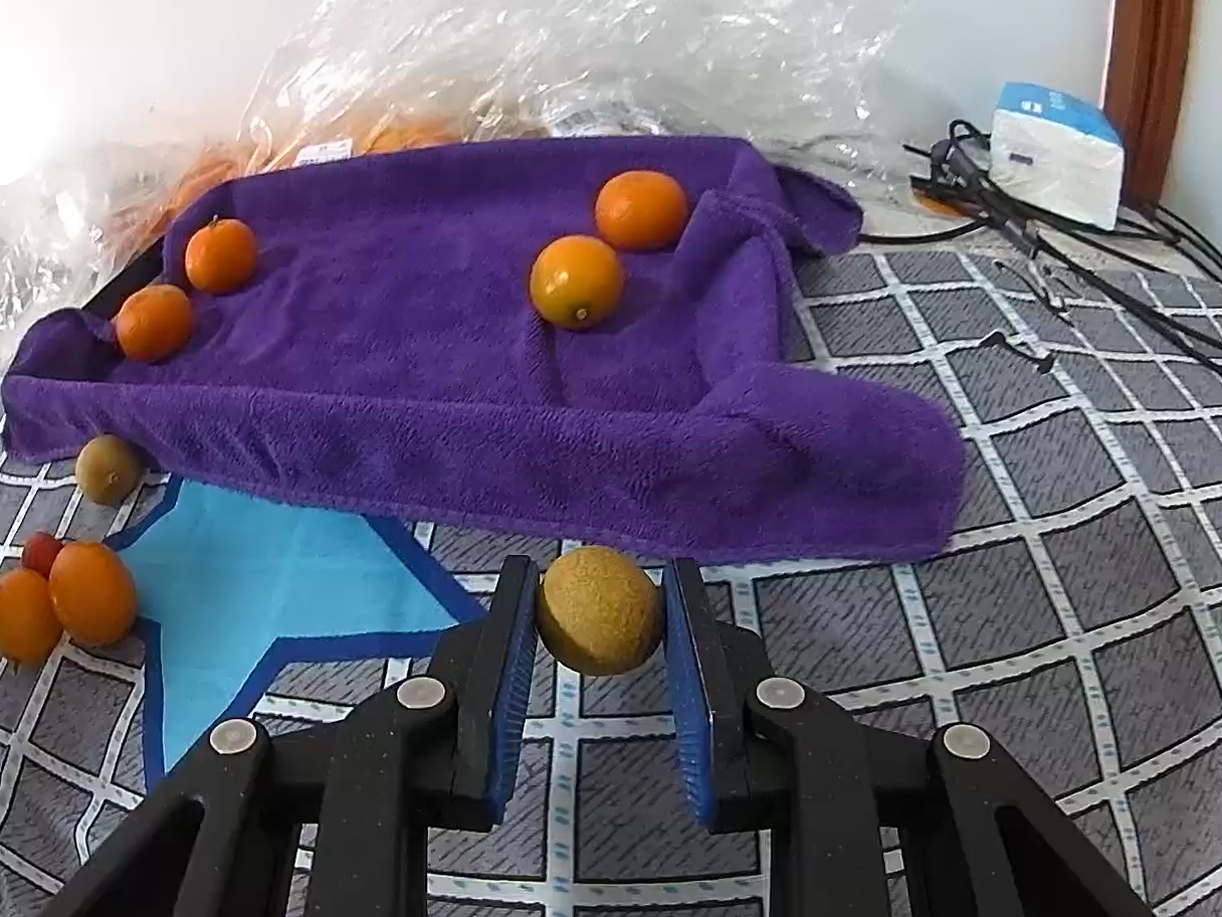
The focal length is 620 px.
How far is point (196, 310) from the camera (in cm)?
27.1
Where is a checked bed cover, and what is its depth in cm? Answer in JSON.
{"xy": [1090, 638], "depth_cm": 11.3}
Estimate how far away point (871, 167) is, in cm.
30.8
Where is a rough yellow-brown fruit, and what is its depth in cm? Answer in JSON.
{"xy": [598, 611], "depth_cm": 10.2}
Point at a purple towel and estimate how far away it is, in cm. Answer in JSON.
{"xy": [427, 358], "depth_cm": 21.8}
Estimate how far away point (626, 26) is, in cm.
32.8
